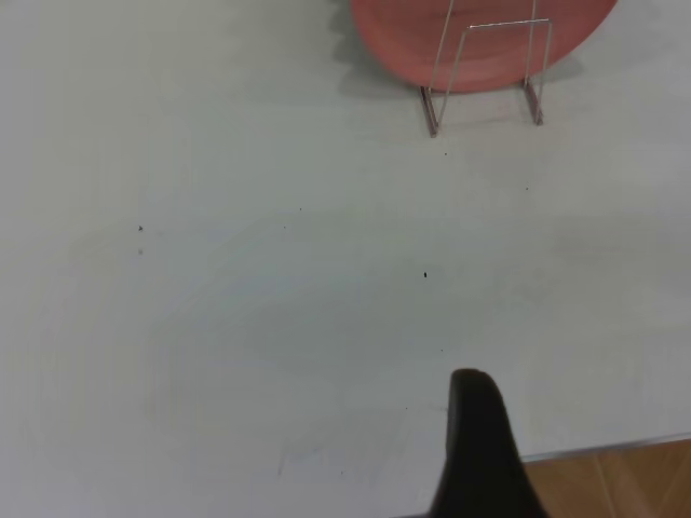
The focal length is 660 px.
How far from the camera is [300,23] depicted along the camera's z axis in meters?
0.593

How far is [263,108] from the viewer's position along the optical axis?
0.551m

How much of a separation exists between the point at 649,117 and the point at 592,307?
179 mm

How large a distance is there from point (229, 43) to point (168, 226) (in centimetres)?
18.8

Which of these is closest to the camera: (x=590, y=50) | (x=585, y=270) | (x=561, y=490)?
(x=561, y=490)

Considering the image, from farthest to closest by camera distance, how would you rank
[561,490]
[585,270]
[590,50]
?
[590,50], [585,270], [561,490]

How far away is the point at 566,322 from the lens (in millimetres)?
454

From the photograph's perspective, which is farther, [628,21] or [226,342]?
[628,21]

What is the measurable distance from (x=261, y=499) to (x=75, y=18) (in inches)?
18.12

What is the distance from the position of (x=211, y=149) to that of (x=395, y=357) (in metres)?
0.229

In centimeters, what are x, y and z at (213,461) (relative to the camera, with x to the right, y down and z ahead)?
(-8.8, 12.3, 42.0)

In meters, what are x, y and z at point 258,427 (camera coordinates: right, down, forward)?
(-0.061, 0.104, 0.428)

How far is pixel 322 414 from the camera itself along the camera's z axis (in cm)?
43.0

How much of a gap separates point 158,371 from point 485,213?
26.1 centimetres

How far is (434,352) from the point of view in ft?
1.467

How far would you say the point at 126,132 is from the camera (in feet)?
1.785

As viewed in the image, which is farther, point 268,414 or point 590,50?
point 590,50

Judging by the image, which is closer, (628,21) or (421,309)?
(421,309)

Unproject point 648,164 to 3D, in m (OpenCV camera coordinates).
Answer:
(0.226, -0.079, 0.512)

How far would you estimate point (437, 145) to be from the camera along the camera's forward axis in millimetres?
528

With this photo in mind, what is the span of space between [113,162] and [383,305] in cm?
24.8

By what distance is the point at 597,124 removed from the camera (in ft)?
1.742

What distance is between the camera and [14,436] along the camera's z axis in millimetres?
433
